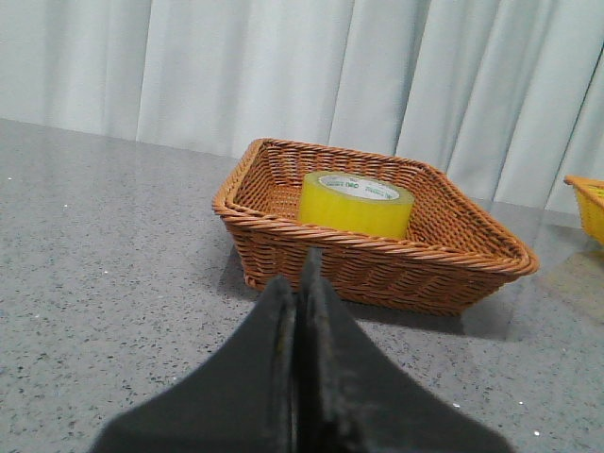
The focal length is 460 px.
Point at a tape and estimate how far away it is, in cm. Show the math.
Position in the image: (338, 200)
Edge pixels: (301, 193), (409, 213)
Size in pixels = √((409 - 301)² + (213 - 193)²) = 110 px
Actual size ≈ 10.5 cm
Distance = focal length × actual size / size in pixels = 460 × 10.5 / 110 = 43.9 cm
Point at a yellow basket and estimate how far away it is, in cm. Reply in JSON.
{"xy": [588, 189], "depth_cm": 61.3}
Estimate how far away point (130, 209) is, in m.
0.474
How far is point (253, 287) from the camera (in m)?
0.359
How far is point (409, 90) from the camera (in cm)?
75.6
